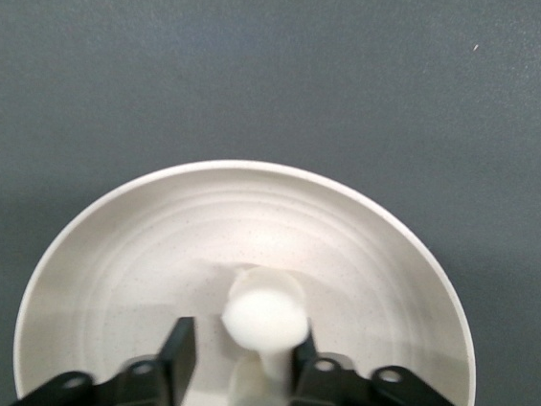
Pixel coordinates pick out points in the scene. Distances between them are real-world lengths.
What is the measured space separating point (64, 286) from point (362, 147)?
0.145 m

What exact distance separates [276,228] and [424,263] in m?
0.063

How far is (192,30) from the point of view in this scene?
6.23 inches

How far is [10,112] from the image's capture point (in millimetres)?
169

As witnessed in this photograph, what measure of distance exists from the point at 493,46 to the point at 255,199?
116 mm

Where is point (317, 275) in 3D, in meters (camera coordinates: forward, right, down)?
(0.168, 0.021, 0.033)

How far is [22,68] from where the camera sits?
0.165m

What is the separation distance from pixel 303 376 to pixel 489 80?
0.454 ft

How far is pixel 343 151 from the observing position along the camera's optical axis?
6.41 inches

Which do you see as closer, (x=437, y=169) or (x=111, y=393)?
(x=111, y=393)

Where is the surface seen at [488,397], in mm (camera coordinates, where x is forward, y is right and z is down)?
(178, 106, 95)

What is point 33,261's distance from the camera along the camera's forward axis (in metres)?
0.182

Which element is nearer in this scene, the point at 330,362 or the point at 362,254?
the point at 330,362

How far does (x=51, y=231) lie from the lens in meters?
0.179

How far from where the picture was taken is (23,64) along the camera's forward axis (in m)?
0.165

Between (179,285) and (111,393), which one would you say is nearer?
(111,393)

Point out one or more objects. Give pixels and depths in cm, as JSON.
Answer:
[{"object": "plate", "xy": [130, 256], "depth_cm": 16.4}, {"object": "off-white bun", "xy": [264, 312], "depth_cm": 13.1}]

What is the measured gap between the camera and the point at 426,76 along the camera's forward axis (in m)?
0.156
